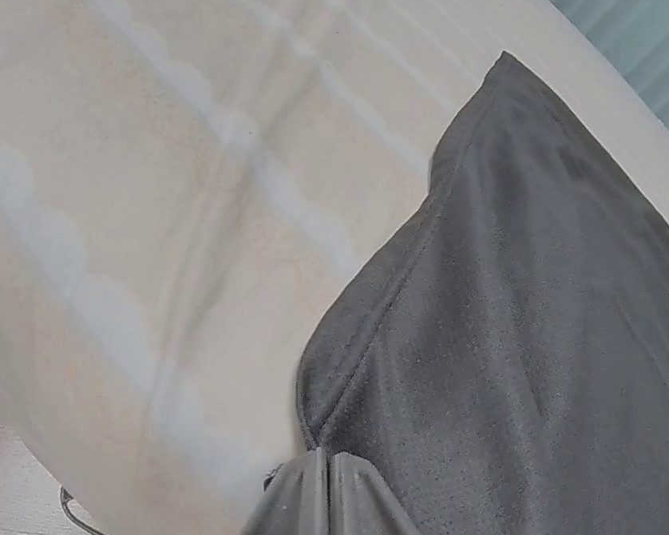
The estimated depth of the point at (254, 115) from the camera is 0.161 m.
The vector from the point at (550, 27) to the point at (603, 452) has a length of 0.843 m.
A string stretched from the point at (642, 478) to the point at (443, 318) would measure 0.132 m.
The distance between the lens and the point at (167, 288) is 0.115 m.
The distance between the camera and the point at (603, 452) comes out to 0.149 m.
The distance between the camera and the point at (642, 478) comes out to 0.154 m.
